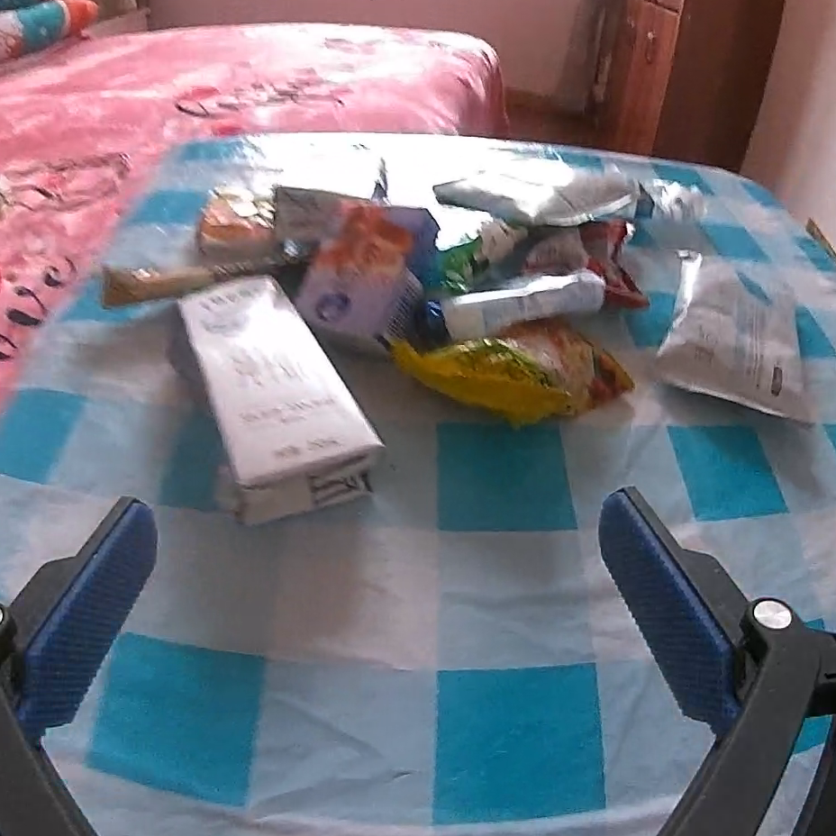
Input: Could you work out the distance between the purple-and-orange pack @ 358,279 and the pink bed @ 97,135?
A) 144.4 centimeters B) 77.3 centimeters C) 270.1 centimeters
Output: B
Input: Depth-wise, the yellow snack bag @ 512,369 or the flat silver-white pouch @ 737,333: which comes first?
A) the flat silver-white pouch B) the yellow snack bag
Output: B
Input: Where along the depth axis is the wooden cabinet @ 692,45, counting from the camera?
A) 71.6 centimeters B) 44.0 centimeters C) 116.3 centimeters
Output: C
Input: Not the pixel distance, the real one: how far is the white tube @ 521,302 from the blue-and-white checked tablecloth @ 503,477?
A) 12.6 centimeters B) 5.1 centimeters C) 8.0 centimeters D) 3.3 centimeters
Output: C
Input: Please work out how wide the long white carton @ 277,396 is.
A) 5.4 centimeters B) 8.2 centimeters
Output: A
